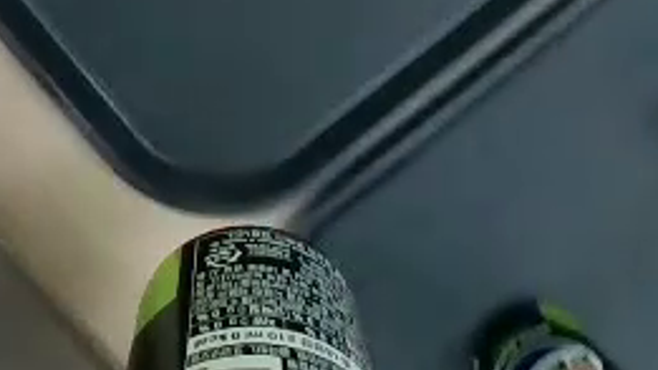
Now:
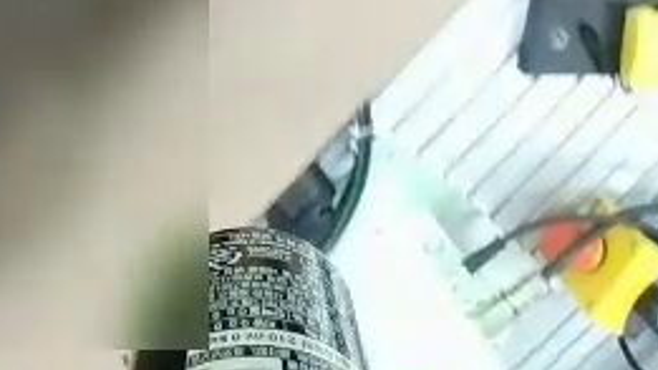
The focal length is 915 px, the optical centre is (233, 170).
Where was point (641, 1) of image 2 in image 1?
out of view
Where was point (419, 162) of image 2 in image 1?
out of view
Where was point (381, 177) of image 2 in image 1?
out of view
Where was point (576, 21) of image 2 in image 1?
out of view
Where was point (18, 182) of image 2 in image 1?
out of view
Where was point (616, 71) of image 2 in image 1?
out of view
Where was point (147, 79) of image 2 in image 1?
out of view
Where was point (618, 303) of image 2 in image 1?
out of view
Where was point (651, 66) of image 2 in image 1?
out of view
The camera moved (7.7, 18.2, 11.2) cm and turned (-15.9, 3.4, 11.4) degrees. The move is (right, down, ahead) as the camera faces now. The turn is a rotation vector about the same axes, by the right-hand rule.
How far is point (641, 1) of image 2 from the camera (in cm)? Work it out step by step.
Match in image 1: out of view, so can't triangulate
Depth by eye ≈ 60.2 cm
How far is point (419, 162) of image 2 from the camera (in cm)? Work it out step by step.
Match in image 1: out of view, so can't triangulate
Depth by eye ≈ 63.5 cm
